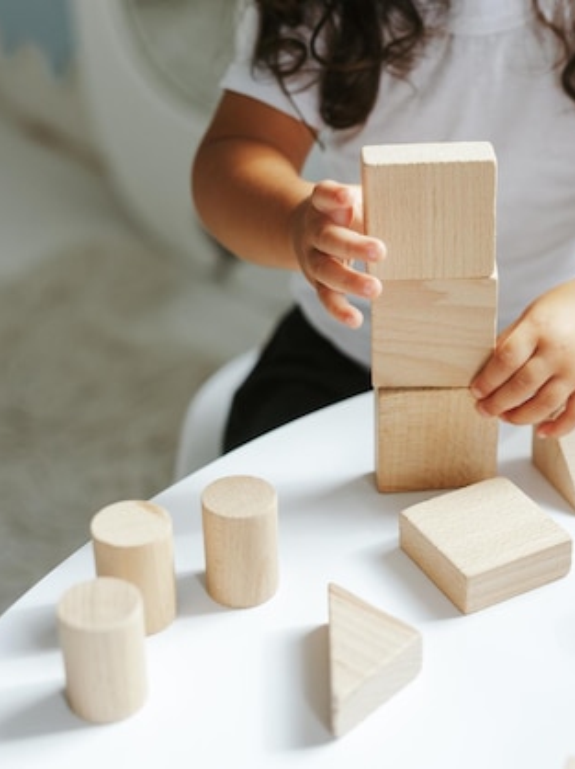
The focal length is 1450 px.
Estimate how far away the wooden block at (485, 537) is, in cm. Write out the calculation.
Edge pixels: (419, 569), (551, 517)
True span: about 6.5 cm
Span in pixels = sqrt((551 - 419)^2 + (569 - 517)^2) = 142 px
Distance from the camera = focal length * true span / span in pixels = 1450 * 6.5 / 142 = 66.4 cm
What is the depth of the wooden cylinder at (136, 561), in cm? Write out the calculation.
Edge pixels: (138, 500), (148, 635)
True span: about 5.8 cm
Span in pixels = sqrt((148 - 138)^2 + (635 - 500)^2) = 135 px
Distance from the camera = focal length * true span / span in pixels = 1450 * 5.8 / 135 = 62.3 cm
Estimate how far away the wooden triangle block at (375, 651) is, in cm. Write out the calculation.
Edge pixels: (334, 583), (338, 737)
True span: about 6.4 cm
Span in pixels = sqrt((338 - 334)^2 + (737 - 583)^2) = 154 px
Distance from the camera = focal length * true span / span in pixels = 1450 * 6.4 / 154 = 60.3 cm
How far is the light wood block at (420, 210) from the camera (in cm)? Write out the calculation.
Edge pixels: (429, 143), (429, 280)
True span: about 6.1 cm
Span in pixels = 280 - 143 = 137 px
Distance from the camera = focal length * true span / span in pixels = 1450 * 6.1 / 137 = 64.6 cm
